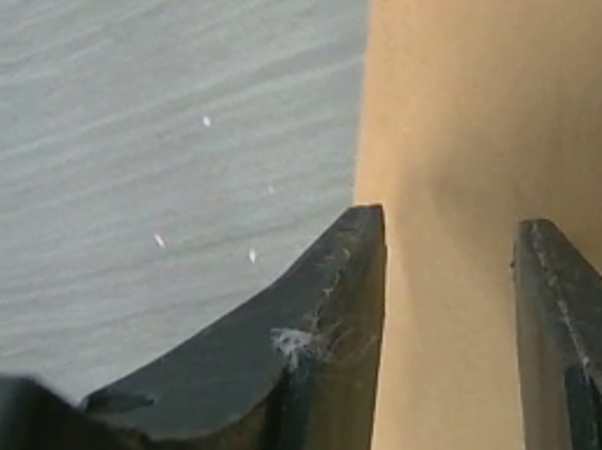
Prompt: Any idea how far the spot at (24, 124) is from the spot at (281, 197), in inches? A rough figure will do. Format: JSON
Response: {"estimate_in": 6}

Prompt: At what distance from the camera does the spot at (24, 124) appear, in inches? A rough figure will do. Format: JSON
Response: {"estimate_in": 20}

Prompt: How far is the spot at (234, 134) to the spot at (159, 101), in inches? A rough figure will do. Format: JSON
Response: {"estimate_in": 2}

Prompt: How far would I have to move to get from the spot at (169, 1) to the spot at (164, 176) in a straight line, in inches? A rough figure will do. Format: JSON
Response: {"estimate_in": 3}

